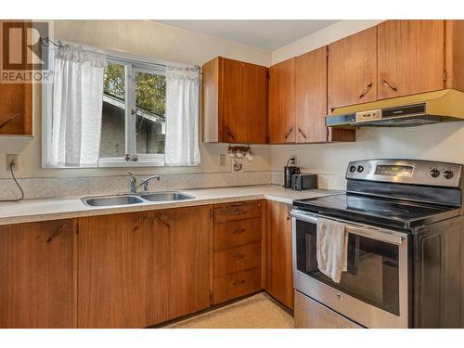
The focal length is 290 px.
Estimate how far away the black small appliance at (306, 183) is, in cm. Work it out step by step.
Edges: (291, 182), (317, 182)
Actual span: about 24.6 cm
Span in pixels = 317 - 291 = 26 px
Depth = focal length * actual span / span in pixels = 290 * 24.6 / 26 = 274.4 cm
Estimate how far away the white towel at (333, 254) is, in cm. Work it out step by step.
Edges: (332, 220), (332, 280)
Actual span: about 35.8 cm
Span in pixels = 280 - 220 = 60 px
Depth = focal length * actual span / span in pixels = 290 * 35.8 / 60 = 173.0 cm
